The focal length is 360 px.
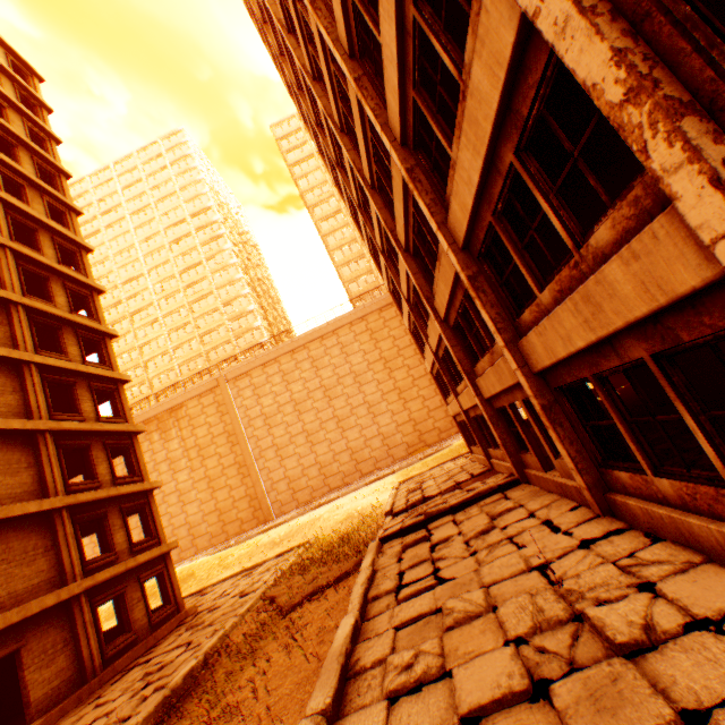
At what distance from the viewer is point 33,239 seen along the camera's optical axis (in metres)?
18.8

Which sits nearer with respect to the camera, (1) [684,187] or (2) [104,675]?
(1) [684,187]

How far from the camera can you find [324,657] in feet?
22.5

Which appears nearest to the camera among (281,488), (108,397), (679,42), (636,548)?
(679,42)

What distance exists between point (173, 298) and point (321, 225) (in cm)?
2703

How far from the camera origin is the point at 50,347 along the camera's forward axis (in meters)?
19.3

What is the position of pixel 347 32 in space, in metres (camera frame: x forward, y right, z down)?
(8.62, -0.36, -7.85)

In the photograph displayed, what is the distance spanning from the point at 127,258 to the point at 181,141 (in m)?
23.9

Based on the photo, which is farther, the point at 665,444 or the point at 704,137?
the point at 665,444

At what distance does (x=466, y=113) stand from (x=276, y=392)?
4166cm

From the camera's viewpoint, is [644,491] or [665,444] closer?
[644,491]

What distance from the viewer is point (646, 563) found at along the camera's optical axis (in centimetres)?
463

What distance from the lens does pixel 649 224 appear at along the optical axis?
3154 mm

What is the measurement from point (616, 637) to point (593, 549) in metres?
2.27

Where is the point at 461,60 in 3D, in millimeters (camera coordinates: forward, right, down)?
(5062, 1384, -4216)

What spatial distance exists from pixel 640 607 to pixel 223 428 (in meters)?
45.5

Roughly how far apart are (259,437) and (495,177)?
42.4m

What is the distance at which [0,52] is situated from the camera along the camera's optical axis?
910 inches

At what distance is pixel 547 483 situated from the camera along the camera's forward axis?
937 cm

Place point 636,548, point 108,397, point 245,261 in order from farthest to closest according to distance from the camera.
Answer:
point 245,261, point 108,397, point 636,548

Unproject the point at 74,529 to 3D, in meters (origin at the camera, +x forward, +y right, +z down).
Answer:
(13.77, -10.95, 6.35)

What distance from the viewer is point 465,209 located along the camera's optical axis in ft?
21.8

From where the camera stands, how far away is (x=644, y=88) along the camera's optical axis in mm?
2611
